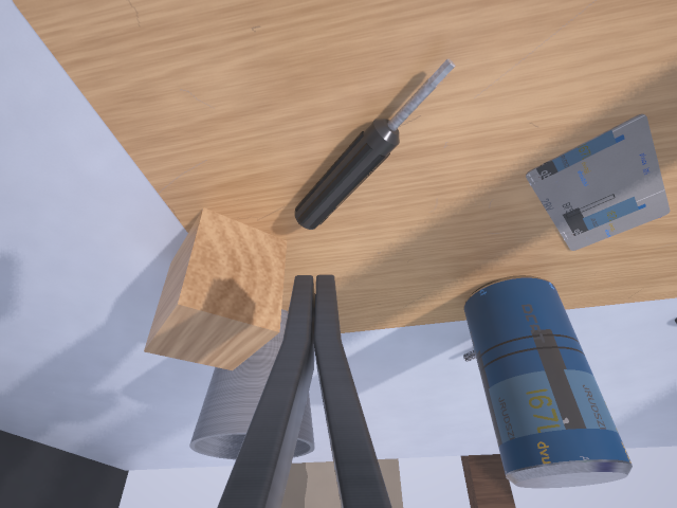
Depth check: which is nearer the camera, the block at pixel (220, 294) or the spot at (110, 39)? The spot at (110, 39) is in front.
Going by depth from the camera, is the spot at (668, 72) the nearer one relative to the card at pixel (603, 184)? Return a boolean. true
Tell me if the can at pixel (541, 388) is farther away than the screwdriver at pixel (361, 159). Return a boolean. true
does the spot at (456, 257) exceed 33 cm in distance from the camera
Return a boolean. false
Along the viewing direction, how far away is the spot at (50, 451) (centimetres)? Looks like 63.6 cm.
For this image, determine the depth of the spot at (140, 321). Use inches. It's about 12.4 in away.
